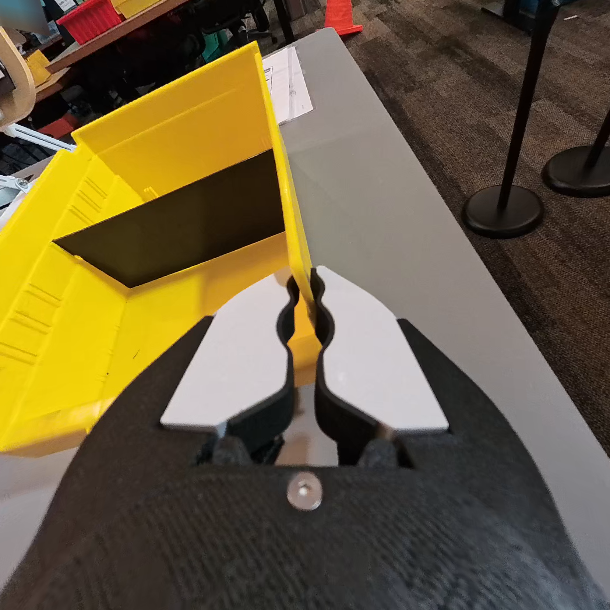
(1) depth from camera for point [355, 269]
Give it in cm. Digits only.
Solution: 22.1
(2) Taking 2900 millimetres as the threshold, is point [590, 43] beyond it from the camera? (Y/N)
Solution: N
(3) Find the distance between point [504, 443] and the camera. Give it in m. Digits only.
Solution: 0.064
